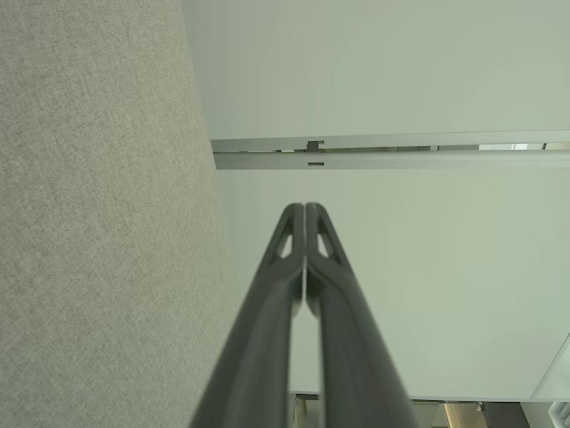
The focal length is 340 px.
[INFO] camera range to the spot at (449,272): 87 centimetres
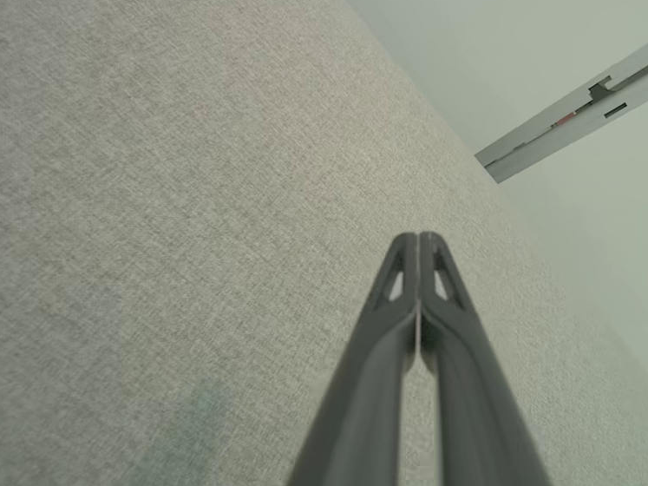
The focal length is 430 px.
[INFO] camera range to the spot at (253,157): 22 centimetres
